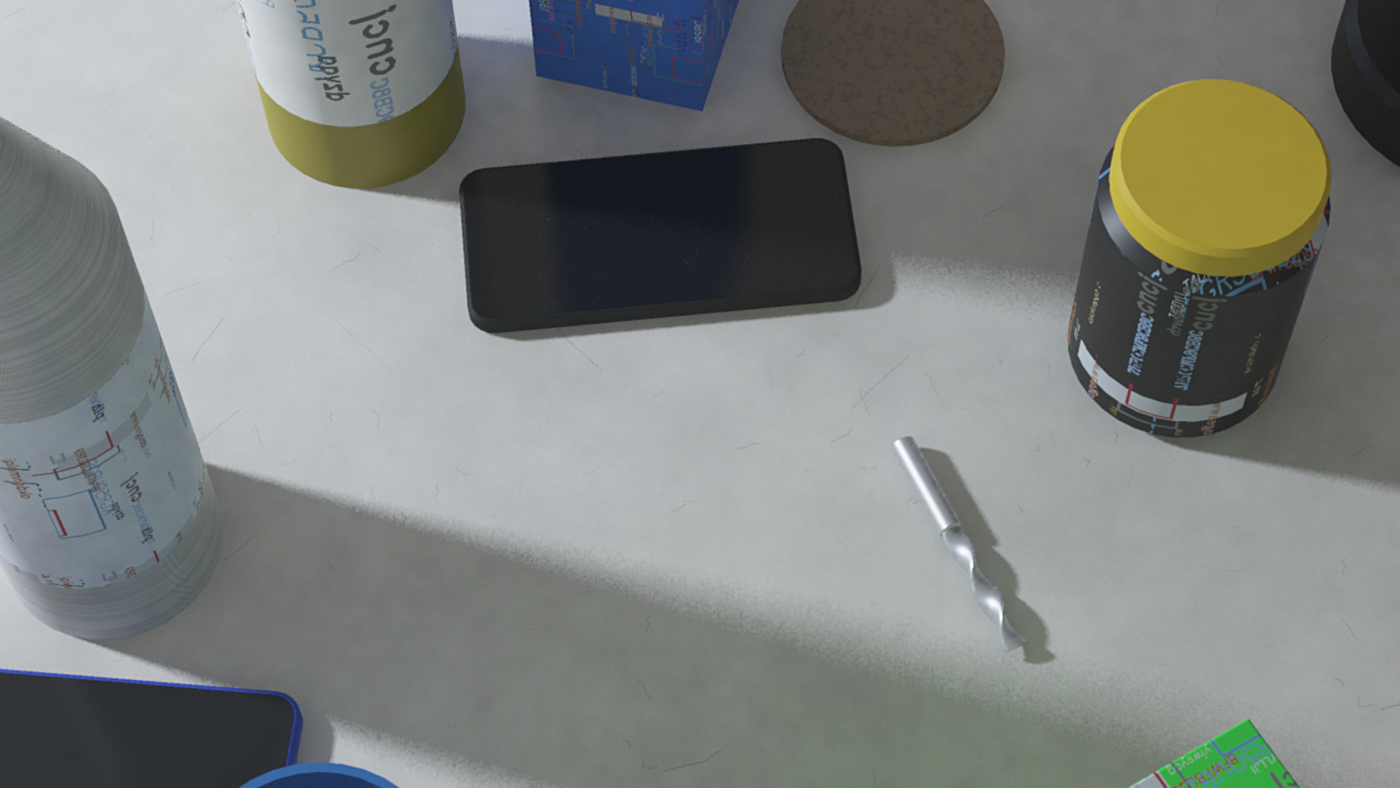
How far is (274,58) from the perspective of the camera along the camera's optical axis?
38.39 inches

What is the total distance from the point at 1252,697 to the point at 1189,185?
176 mm

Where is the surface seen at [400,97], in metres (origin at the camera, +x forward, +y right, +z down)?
(0.992, -0.108, -0.107)

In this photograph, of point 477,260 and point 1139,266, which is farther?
point 477,260

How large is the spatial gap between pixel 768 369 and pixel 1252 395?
171 millimetres

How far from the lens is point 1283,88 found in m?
1.052

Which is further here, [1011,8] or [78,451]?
[1011,8]

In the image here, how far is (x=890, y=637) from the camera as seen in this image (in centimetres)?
93.8

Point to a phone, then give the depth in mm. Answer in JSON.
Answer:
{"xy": [658, 235], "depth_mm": 1011}

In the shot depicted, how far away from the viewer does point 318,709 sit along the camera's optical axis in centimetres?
92.7

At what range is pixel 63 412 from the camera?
2.668 ft

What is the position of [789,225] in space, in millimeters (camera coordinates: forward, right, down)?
(1013, 33, -62)

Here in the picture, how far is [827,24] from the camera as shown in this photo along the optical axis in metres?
1.064

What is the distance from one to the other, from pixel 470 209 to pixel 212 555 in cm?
16.5

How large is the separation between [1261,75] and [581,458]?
306mm

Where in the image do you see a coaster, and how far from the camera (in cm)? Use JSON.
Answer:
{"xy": [893, 66], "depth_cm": 105.4}

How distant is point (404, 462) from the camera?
3.195ft

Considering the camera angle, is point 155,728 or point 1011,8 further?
point 1011,8

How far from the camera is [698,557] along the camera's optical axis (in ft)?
3.130
